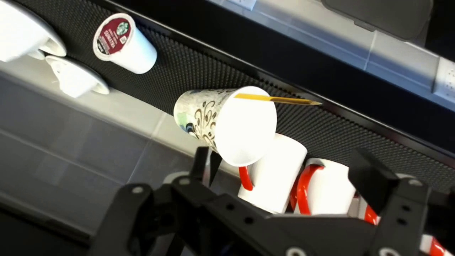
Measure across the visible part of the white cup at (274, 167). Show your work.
True span ≈ 12.3 cm
Edge pixels: (259, 207), (287, 137)
Apparent span = sqrt((287 - 259)^2 + (207 - 137)^2) = 75 px
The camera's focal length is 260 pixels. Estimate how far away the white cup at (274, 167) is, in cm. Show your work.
Depth = focal length * true span / apparent span = 260 * 12.3 / 75 = 42.6 cm
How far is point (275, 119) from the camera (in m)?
0.316
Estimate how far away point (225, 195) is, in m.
0.097
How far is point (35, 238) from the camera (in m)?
0.442
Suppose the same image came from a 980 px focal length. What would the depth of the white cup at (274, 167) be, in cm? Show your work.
Depth = focal length * true span / apparent span = 980 * 12.3 / 75 = 160.7 cm
